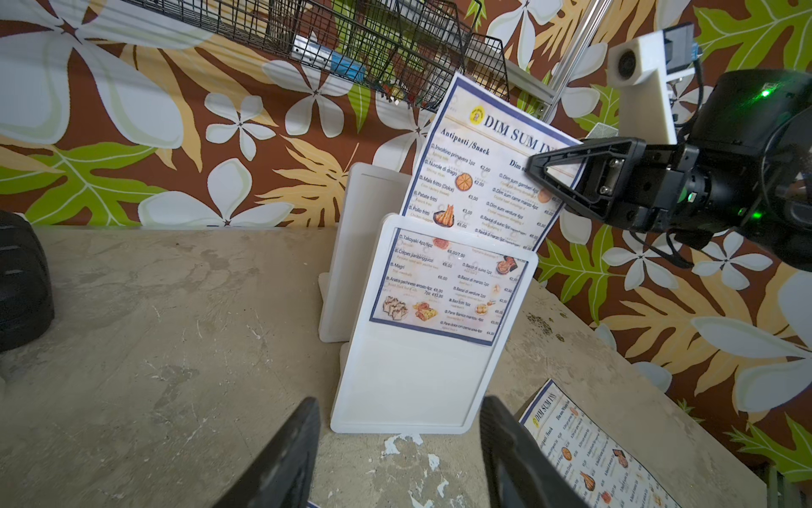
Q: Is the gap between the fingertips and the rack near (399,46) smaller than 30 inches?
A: Yes
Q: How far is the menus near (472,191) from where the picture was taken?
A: 9.9 inches
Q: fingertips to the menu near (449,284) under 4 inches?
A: No
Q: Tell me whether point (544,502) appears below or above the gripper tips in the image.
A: Below
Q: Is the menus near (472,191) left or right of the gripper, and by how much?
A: 2.4 inches right
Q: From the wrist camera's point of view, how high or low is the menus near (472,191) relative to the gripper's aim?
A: 0.7 inches up
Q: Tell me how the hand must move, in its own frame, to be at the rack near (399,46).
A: 0.2 inches left, 5.4 inches up, 12.9 inches forward
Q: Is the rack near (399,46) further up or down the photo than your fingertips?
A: Up
